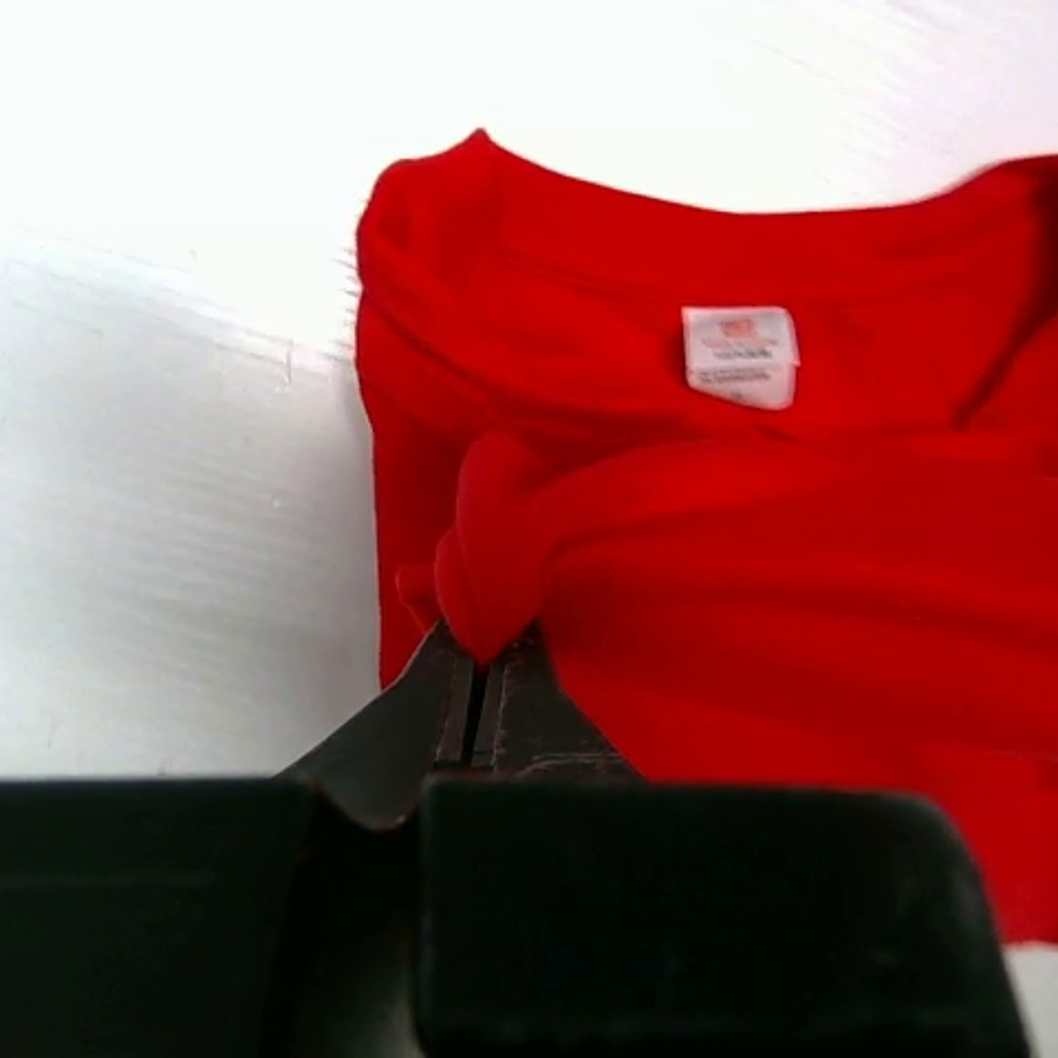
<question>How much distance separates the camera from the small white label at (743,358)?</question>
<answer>21.3 centimeters</answer>
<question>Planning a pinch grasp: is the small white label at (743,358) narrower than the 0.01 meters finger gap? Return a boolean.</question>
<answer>false</answer>
